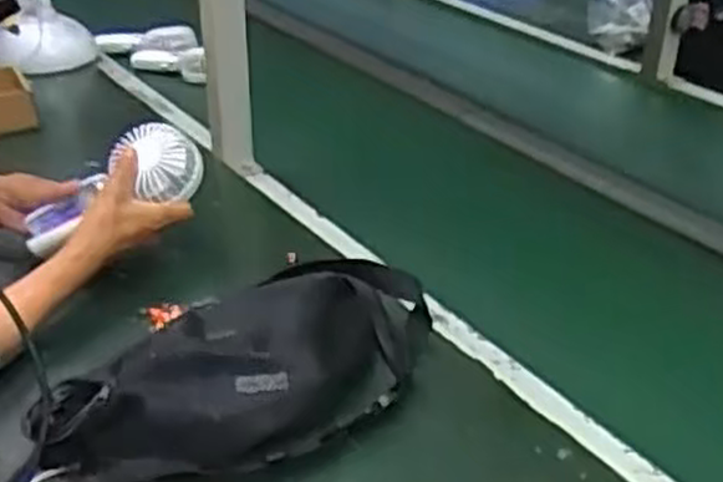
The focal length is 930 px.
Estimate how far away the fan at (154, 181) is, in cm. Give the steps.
Edges: (25, 226), (202, 155)
Actual size ≈ 18.9 cm
Size in pixels = √((202 − 25)² + (226 − 155)²) = 191 px
Depth = focal length × actual size / size in pixels = 930 × 18.9 / 191 = 92.0 cm
